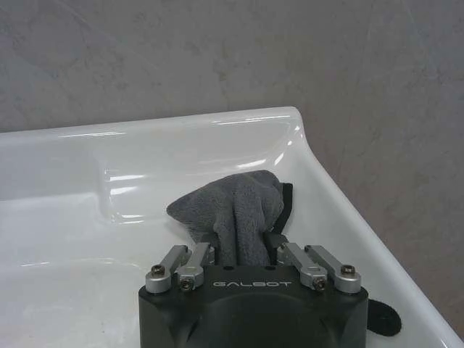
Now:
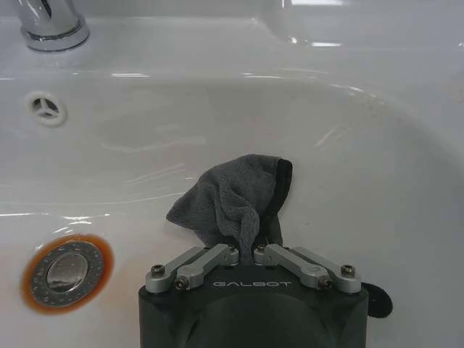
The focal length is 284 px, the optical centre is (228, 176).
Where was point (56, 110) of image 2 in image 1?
out of view
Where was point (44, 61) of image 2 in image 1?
out of view
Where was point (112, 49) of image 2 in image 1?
out of view
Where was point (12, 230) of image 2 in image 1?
out of view
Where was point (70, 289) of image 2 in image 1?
out of view
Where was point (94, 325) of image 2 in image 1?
out of view
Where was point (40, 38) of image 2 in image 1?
out of view
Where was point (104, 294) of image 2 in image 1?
out of view
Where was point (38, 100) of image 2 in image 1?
out of view
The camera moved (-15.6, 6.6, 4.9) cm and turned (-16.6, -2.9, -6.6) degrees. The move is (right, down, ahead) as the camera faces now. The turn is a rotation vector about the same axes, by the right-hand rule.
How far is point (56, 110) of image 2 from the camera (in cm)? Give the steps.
Same point in image 1: out of view, so can't triangulate
Estimated depth ≈ 23.0 cm
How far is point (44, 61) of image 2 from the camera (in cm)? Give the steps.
Same point in image 1: out of view, so can't triangulate
Estimated depth ≈ 22.7 cm
